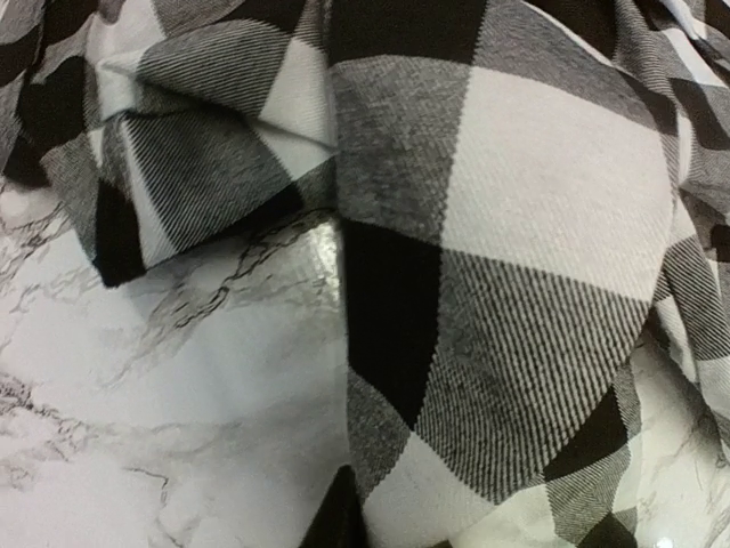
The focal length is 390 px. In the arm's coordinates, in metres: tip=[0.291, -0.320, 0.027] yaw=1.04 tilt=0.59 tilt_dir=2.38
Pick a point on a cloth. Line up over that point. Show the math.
Cloth: pixel (518, 160)
Going straight down, the gripper lands at: (375, 481)
Error right in the picture ≈ 0.020 m
Error up in the picture ≈ 0.069 m
Picture right, in the arm's axes = (cos(yaw), sin(yaw)) = (cos(1.04), sin(1.04)) = (0.506, 0.862)
Picture up, in the arm's axes = (-sin(yaw), cos(yaw)) = (-0.862, 0.506)
Move = error right * picture right + error up * picture up = 0.020 * (0.506, 0.862) + 0.069 * (-0.862, 0.506) = (-0.049, 0.052) m
New position = tip + move = (0.291, -0.320) + (-0.049, 0.052) = (0.242, -0.268) m
Distance to move = sqrt((-0.049)^2 + 0.052^2) = 0.071 m
Lined up before the move (within 0.02 m)? 0.071 >= 0.02, so no
